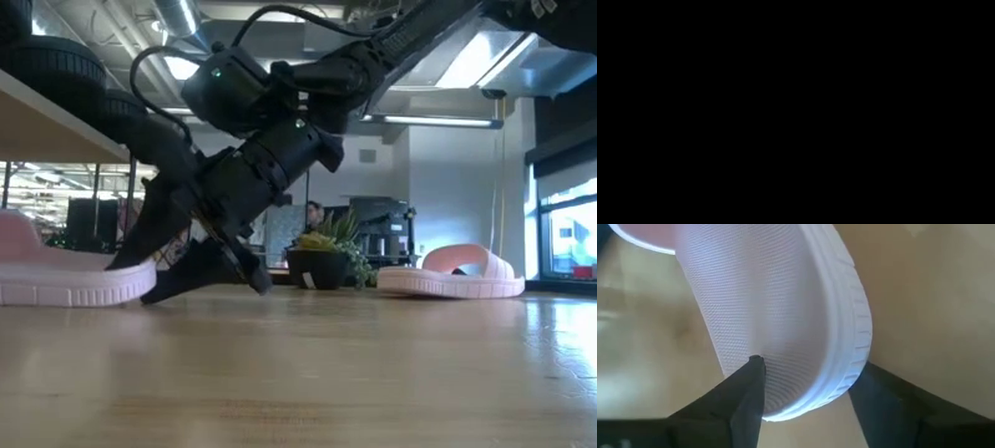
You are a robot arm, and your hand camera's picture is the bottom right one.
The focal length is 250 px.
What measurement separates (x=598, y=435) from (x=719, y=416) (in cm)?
2.6

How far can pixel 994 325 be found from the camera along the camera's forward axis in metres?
0.078

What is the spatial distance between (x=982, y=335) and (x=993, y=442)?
0.045 metres

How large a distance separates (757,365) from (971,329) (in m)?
0.074

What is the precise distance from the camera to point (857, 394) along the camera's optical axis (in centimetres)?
9.6

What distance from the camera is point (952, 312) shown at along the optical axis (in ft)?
0.274

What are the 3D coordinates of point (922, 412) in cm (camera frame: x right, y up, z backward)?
(3.3, -2.0, -6.4)

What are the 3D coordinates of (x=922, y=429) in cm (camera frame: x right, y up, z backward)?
(3.2, -2.3, -6.3)

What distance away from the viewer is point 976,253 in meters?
0.081

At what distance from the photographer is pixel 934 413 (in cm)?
6.3

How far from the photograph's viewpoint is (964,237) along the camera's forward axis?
0.082 metres

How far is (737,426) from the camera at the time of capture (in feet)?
0.204

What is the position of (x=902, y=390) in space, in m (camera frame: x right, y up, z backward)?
(0.033, -0.017, -0.076)

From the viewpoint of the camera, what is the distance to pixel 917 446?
2.55 inches

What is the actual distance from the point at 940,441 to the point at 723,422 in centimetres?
4.9

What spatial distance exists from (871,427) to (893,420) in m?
0.014

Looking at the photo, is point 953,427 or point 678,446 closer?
point 678,446

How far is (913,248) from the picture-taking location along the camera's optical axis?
0.297ft
